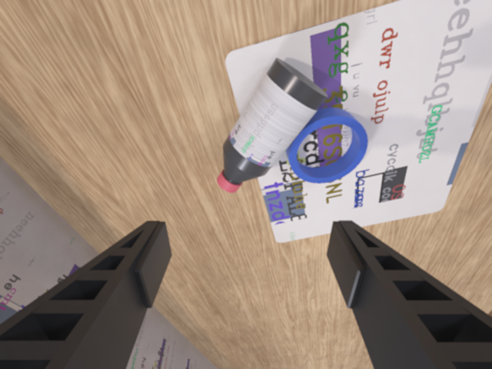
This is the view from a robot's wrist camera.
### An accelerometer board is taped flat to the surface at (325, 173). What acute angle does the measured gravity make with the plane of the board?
1 degree

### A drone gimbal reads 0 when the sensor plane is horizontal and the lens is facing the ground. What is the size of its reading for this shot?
39 degrees

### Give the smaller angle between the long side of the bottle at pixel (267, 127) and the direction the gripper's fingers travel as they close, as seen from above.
58 degrees

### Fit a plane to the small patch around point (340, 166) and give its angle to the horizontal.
90 degrees

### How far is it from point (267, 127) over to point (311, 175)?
118 millimeters

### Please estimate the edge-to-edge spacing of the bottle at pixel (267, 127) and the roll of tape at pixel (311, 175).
9 millimeters

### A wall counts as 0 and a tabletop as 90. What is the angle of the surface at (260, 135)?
69 degrees

